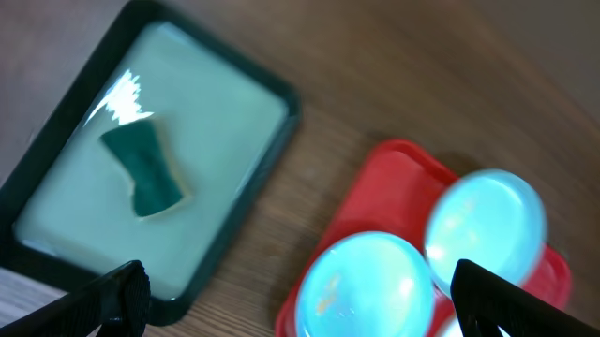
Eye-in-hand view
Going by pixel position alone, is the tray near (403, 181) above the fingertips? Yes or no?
Yes
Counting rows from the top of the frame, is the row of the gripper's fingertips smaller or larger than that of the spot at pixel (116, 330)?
Smaller
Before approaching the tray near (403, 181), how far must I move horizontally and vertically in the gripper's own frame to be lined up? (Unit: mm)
134 mm to the right / 115 mm down
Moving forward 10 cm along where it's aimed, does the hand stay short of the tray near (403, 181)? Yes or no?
Yes
